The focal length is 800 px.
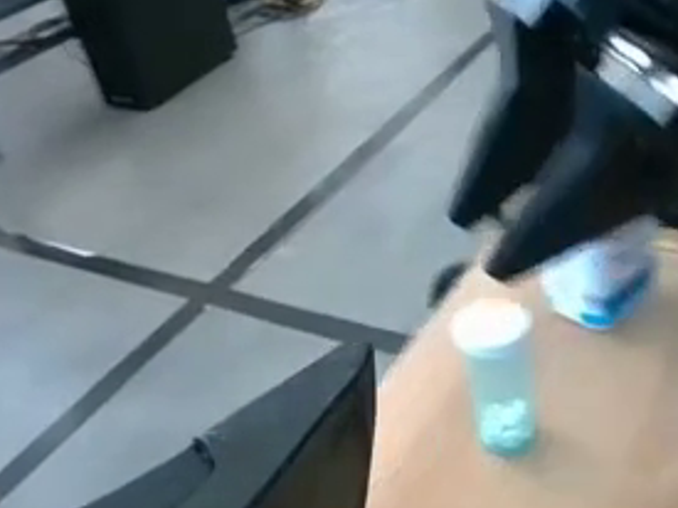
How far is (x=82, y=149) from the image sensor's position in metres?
3.052

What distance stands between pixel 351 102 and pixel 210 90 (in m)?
0.652

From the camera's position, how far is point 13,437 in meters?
1.869

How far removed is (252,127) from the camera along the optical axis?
293.3 cm

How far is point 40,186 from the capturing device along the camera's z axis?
2868 millimetres

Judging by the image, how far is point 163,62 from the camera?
323.8cm

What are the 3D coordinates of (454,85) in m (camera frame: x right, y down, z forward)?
(0.426, -0.618, 2.893)

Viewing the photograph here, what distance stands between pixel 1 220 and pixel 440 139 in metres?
1.401

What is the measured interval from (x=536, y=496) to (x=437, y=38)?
10.381ft

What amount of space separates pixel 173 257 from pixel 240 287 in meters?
0.282

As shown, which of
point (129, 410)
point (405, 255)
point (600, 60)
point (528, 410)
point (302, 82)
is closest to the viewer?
point (600, 60)

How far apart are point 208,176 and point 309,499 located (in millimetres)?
2664

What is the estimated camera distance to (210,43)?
3.424 metres

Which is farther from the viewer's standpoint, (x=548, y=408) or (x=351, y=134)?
(x=351, y=134)

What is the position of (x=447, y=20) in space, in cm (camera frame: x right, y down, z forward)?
(47.1, -100.8, 341.5)

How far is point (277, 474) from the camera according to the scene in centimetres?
7.1

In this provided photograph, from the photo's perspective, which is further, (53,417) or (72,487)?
(53,417)

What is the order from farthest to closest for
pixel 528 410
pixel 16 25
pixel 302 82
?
pixel 16 25, pixel 302 82, pixel 528 410

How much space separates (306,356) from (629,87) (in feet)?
5.486

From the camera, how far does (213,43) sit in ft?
11.280

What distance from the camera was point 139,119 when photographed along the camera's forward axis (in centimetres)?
319.2

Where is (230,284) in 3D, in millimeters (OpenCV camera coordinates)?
(-272, 79, 2169)
